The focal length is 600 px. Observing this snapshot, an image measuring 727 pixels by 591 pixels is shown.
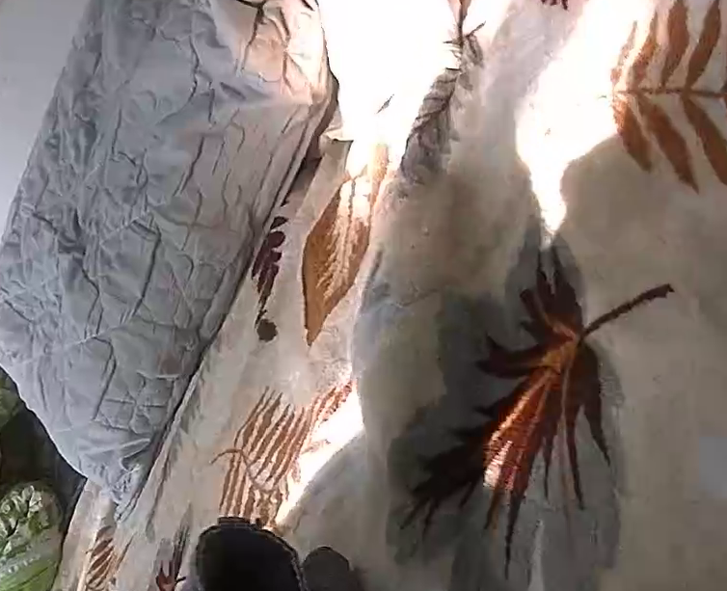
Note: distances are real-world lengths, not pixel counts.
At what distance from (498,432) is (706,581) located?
10.1 centimetres

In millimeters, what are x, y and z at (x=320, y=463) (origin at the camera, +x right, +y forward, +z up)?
(-22, 301, -87)

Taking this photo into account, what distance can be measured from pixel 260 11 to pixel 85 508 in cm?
66.8

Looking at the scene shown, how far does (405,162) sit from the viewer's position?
1.163ft

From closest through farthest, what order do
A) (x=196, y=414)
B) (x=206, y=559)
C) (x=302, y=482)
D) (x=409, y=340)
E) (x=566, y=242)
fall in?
(x=206, y=559) → (x=566, y=242) → (x=409, y=340) → (x=302, y=482) → (x=196, y=414)

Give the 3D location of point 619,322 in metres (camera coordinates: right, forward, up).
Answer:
(0.087, 0.188, -0.004)

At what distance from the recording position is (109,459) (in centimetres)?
59.5

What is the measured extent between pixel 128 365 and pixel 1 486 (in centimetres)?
42.0

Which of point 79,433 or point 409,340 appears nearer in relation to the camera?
point 409,340

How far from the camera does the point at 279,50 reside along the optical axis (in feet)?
1.563

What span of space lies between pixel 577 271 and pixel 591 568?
110 mm

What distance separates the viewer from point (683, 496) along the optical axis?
13.8 cm

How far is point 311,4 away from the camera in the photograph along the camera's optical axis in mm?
465

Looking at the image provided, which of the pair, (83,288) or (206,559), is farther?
(83,288)

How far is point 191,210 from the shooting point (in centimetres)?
52.0

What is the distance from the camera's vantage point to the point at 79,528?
0.702 meters

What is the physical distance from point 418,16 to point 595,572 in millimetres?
362

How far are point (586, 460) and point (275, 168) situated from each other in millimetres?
427

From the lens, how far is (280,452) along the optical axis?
0.364 m

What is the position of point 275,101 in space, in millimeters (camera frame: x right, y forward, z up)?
(-67, 493, 170)

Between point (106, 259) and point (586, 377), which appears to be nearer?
point (586, 377)

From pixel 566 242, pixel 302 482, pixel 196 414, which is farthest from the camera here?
pixel 196 414

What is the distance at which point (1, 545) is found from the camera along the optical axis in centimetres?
68.6
